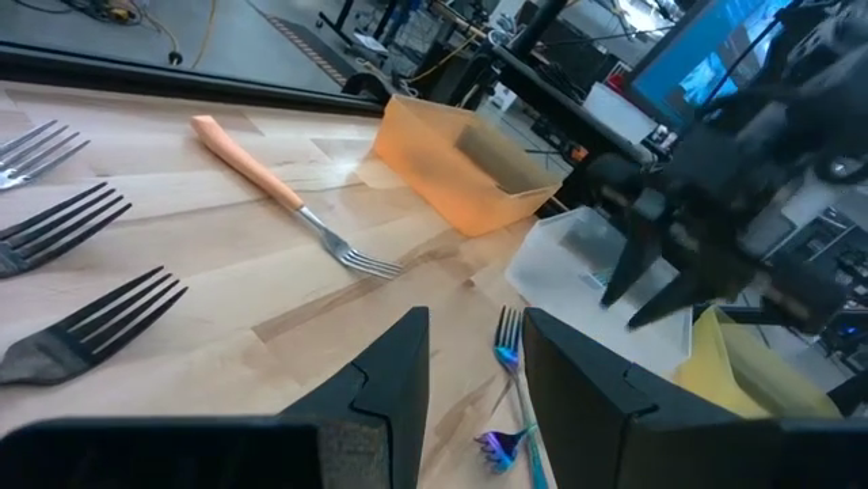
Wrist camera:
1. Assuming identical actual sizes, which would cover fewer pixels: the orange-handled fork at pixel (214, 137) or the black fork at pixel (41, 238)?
the orange-handled fork
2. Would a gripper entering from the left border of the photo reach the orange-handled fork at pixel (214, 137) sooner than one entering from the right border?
yes
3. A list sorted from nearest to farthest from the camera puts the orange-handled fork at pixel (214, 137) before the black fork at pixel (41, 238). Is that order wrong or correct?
wrong
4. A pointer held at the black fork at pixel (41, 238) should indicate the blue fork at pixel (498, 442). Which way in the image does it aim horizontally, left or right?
right
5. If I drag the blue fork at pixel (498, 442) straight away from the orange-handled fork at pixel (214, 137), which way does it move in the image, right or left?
right
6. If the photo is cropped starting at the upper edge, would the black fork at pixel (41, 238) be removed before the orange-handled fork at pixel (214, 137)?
no
